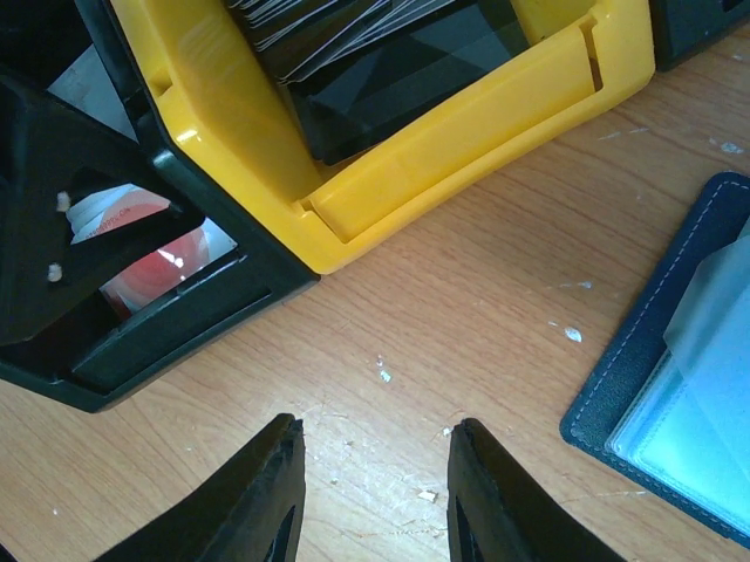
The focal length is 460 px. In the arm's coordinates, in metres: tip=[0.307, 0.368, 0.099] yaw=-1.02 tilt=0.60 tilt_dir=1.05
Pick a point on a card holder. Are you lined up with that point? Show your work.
Card holder: pixel (717, 217)
Spot straight below the gripper: (452, 369)
Error right in the image ≈ 0.088 m
Error up in the image ≈ 0.053 m
Image right, in the arm's axes = (cos(yaw), sin(yaw)) = (cos(-1.02), sin(-1.02)) = (0.523, -0.852)
Image up, in the arm's axes = (-sin(yaw), cos(yaw)) = (0.852, 0.523)
Move = error right * image right + error up * image up = 0.088 * (0.523, -0.852) + 0.053 * (0.852, 0.523) = (0.091, -0.047) m
New position = tip + move = (0.307, 0.368) + (0.091, -0.047) = (0.398, 0.321) m
Length of the move = sqrt(0.091^2 + (-0.047)^2) = 0.102 m
Lined up (within 0.02 m)? 0.102 >= 0.02, so no
